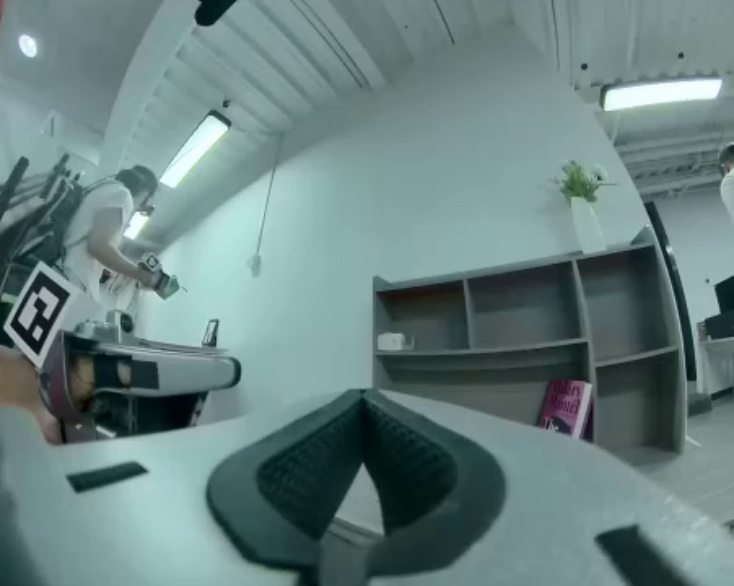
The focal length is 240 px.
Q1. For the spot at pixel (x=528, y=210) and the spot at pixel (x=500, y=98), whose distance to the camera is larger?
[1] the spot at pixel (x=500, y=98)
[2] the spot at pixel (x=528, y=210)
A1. 1

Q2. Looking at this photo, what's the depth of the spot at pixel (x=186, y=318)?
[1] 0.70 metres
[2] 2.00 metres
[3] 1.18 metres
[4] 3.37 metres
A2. 2

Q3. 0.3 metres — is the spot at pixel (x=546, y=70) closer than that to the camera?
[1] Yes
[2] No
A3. 2

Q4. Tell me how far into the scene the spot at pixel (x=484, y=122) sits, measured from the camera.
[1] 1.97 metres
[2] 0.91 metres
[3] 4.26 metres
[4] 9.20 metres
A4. 2

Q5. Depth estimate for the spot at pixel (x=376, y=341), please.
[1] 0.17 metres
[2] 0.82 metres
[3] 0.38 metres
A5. 2

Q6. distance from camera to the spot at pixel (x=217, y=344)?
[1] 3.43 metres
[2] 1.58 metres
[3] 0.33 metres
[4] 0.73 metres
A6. 2

